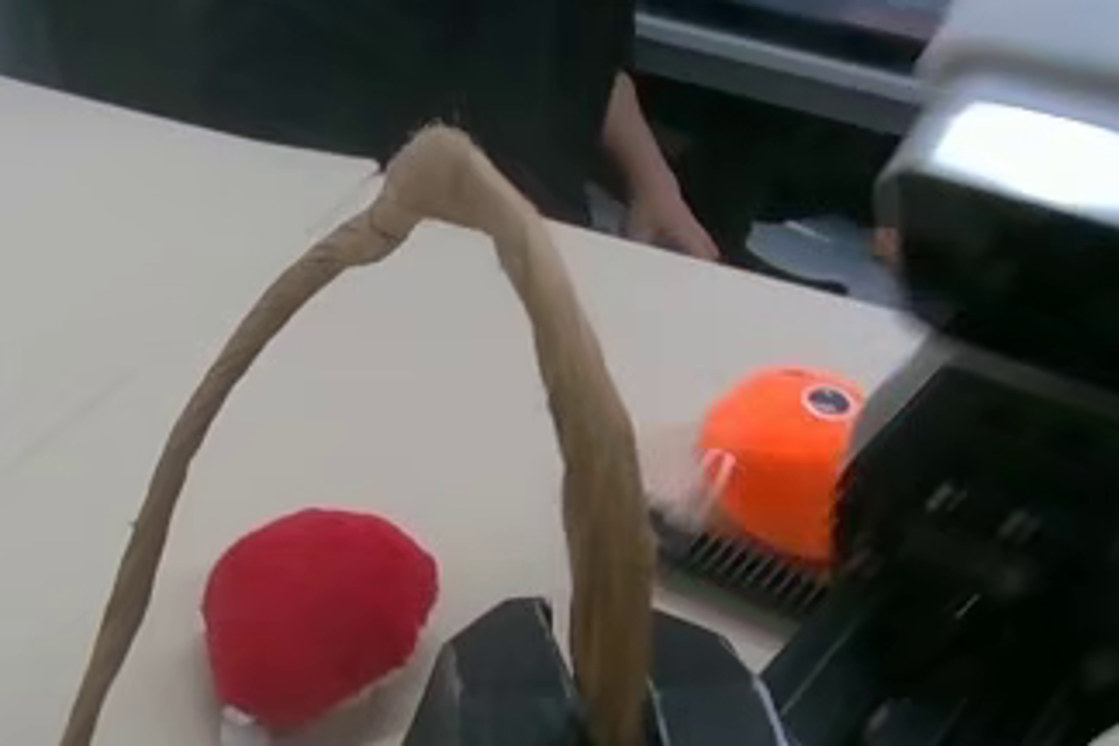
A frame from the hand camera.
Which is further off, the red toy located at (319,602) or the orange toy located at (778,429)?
The orange toy.

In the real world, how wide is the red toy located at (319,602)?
6.6 cm.

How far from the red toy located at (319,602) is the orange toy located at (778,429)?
17.8 cm.

